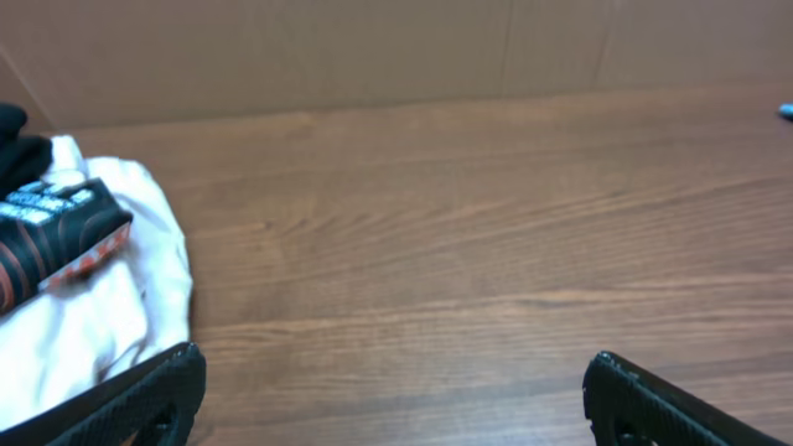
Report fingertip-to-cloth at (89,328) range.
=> 23.0 centimeters
